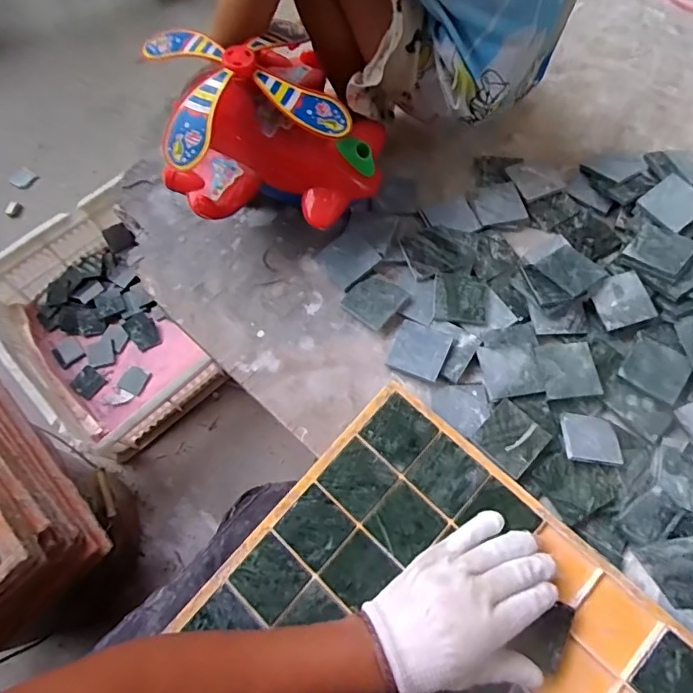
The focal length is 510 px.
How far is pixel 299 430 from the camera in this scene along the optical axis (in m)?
0.448

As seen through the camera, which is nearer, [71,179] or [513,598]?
[513,598]

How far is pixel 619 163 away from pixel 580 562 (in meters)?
0.407

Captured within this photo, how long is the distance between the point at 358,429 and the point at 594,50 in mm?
552

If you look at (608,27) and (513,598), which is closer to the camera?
(513,598)

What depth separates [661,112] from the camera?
57.5cm

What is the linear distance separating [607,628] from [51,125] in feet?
3.452

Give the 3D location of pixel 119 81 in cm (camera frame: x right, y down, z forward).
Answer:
(-44.0, -51.4, 97.3)

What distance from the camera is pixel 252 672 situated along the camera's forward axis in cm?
31.2

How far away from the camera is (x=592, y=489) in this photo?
40.5 centimetres

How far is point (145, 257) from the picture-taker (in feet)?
1.606

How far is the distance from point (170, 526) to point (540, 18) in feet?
2.680

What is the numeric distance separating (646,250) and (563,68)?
282mm

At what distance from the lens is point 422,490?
417 mm

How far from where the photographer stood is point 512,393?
17.23 inches

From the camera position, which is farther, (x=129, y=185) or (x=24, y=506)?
(x=129, y=185)

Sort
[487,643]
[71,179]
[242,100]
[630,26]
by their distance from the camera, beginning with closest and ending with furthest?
[487,643], [242,100], [630,26], [71,179]

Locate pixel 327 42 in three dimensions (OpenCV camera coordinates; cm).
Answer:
(-1.6, -26.7, 44.3)

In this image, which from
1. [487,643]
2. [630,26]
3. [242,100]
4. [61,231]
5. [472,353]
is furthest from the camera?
[61,231]

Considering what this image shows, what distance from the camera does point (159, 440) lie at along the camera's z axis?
877 millimetres

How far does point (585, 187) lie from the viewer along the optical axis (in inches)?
21.01

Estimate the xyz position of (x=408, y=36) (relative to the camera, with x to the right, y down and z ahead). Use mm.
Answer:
(50, -250, 407)

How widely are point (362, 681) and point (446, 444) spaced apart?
179 millimetres
